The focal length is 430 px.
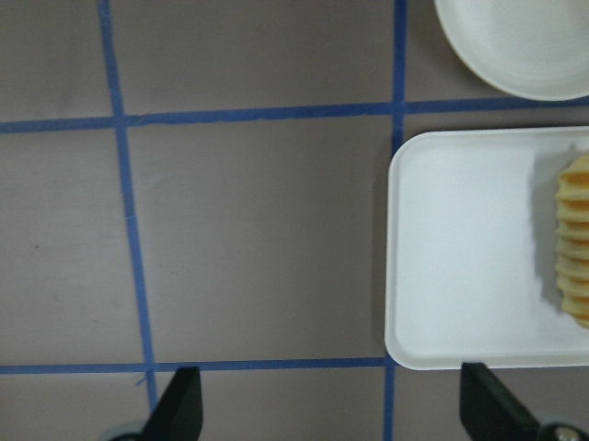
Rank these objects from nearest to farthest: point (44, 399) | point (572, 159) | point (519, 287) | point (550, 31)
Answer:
point (550, 31) < point (572, 159) < point (519, 287) < point (44, 399)

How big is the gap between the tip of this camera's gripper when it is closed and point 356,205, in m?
0.23

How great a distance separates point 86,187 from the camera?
38.3cm

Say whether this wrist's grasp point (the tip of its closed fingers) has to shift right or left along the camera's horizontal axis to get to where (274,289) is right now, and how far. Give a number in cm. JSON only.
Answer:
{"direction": "left", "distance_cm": 3.2}

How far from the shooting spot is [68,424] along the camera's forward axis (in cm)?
44.8

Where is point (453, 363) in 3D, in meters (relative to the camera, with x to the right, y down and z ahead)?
(0.151, 0.138, 0.413)

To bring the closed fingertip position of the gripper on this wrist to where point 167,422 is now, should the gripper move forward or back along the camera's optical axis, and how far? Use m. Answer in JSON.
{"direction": "back", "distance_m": 0.049}

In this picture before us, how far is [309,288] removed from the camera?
40.2 cm

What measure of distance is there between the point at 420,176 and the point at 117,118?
0.27m

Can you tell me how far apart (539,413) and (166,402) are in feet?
1.45

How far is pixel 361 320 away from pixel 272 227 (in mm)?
124

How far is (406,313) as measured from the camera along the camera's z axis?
15.89 inches

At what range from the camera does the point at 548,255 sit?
38.5 centimetres

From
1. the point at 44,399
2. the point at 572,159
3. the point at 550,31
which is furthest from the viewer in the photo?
the point at 44,399

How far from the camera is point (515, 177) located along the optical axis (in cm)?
36.9

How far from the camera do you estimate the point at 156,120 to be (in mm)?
366

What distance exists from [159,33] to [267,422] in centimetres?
38.1

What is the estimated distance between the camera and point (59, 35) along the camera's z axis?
351mm

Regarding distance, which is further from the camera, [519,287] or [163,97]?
[519,287]

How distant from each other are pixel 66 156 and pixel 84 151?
17 mm

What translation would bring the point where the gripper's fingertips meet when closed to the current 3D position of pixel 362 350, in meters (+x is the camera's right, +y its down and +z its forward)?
(0.052, 0.069, 0.257)

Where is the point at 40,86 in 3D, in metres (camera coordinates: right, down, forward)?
(-0.218, -0.114, 0.362)

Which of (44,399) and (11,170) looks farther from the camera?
(44,399)

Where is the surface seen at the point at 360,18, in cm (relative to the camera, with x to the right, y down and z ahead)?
(5.1, -16.1, 34.2)

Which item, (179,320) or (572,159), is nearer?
(572,159)

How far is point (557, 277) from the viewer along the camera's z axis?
384 mm

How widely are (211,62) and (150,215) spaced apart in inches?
5.71
